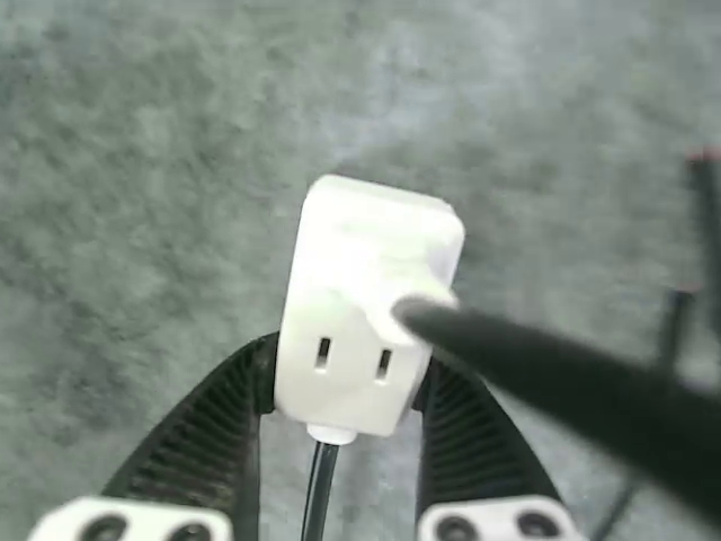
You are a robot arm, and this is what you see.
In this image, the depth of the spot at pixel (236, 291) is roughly 0.137 metres.
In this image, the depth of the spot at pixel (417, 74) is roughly 0.122 metres.
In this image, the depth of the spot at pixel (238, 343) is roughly 0.141 metres.
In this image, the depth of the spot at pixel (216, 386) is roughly 0.105 metres.
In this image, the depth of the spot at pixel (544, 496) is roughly 0.080 metres.
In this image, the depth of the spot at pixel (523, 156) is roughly 0.126 metres.
